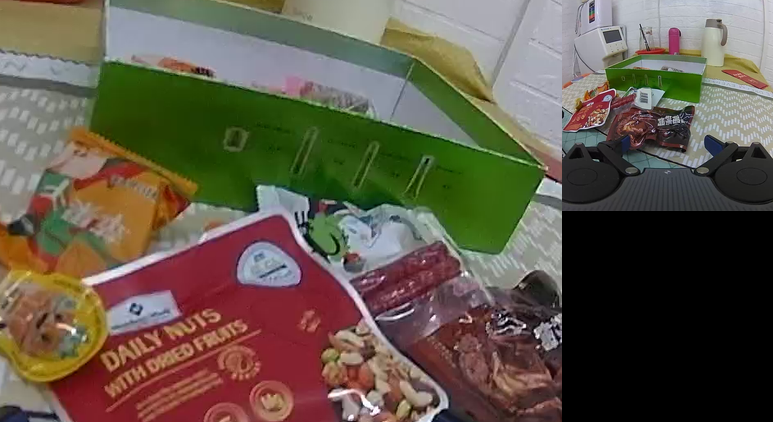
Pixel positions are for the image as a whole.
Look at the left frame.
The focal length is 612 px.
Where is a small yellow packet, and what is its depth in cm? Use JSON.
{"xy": [45, 323], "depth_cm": 19.9}
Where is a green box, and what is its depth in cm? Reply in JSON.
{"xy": [316, 146], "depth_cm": 31.6}
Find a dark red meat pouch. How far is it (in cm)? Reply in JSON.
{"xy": [504, 368], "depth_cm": 25.4}
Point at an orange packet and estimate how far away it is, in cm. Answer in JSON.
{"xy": [94, 212], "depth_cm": 25.8}
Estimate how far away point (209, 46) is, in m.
0.478
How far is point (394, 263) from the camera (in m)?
0.268
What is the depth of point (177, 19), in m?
0.460
